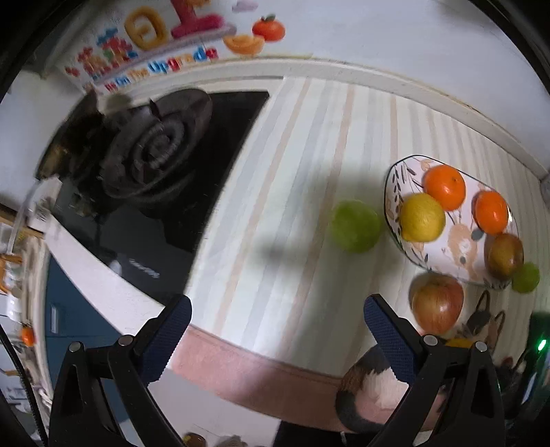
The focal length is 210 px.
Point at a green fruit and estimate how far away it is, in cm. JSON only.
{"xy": [355, 225], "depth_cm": 19.9}
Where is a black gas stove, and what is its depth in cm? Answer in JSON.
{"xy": [151, 154], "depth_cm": 32.2}
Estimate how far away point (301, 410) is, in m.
0.196
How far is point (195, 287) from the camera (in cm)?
26.2
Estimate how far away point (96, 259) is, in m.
0.307
